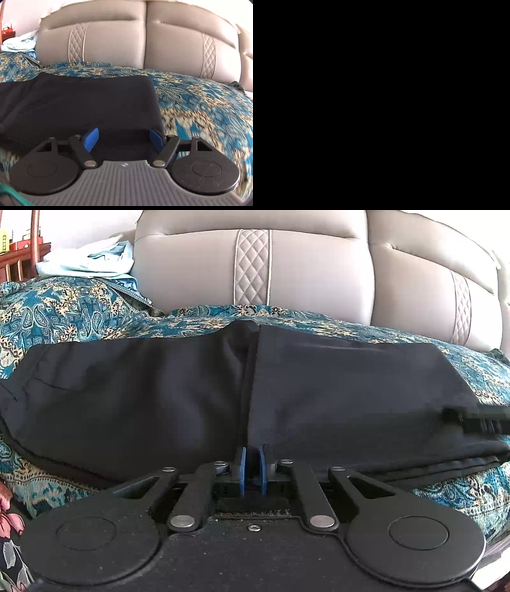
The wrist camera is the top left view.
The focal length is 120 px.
The distance from the surface at (41, 149) to the pants at (79, 108) is 115 mm.
Looking through the camera, the surface at (207, 53) is about 458 mm away.
The estimated depth of the pants at (79, 108) from the camera is 178 mm.
From the viewpoint of this photo, the bedspread at (205, 111) is 213 mm away.
Ranking the surface at (196, 152) and the surface at (74, 52) by depth, the farther comes out as the surface at (74, 52).
Comparing the surface at (203, 38) with the surface at (110, 153), the nearer to the camera is the surface at (110, 153).
